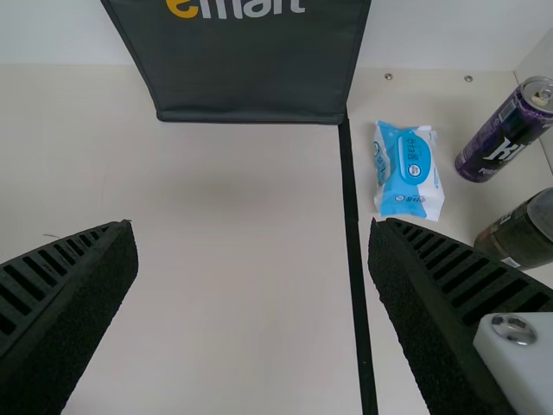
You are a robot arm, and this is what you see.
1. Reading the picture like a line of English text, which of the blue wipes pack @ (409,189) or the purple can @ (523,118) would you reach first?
the blue wipes pack
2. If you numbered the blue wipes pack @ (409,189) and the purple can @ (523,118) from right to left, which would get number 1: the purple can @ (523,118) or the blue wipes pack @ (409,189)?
the purple can
